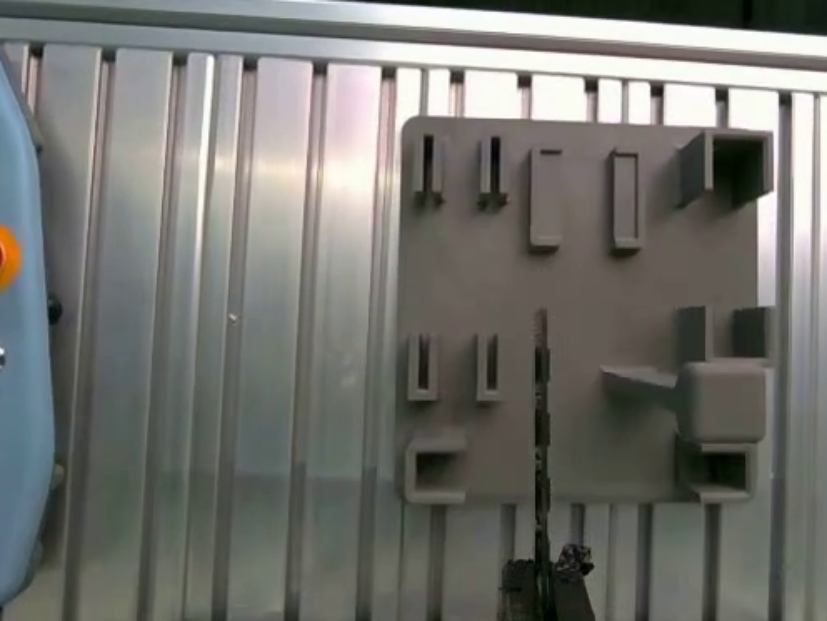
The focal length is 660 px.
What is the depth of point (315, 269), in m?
0.373
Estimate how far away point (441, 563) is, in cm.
37.2
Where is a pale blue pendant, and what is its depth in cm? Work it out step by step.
Location: (10, 323)
Edge pixels: (15, 92), (15, 596)
Size in the image = 596 - 92 = 504 px
Physical size ≈ 25.2 cm
Depth = focal length × physical size / size in the image = 660 × 25.2 / 504 = 33.0 cm
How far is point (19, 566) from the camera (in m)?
0.321
